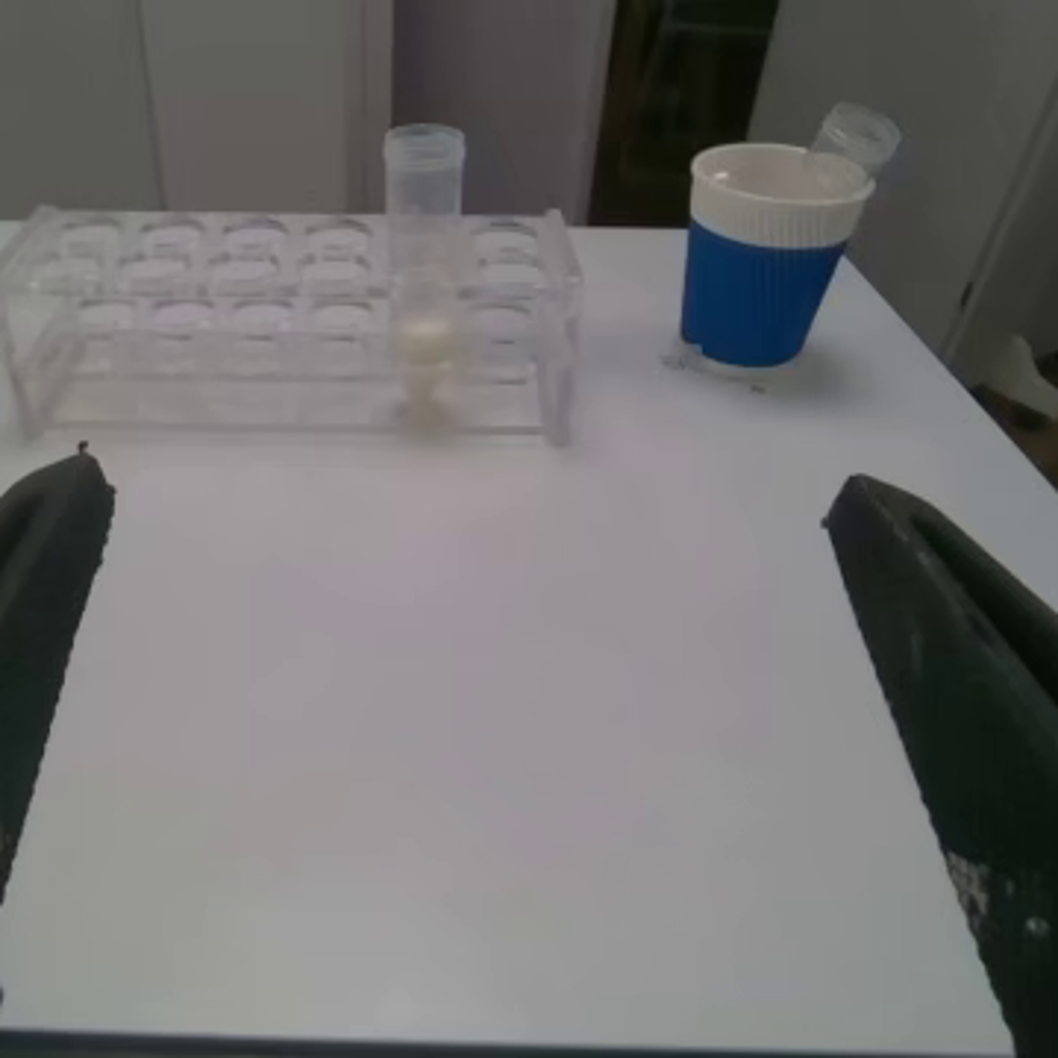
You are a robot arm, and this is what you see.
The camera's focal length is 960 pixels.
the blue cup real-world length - 104 millimeters
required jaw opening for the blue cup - 63 millimeters
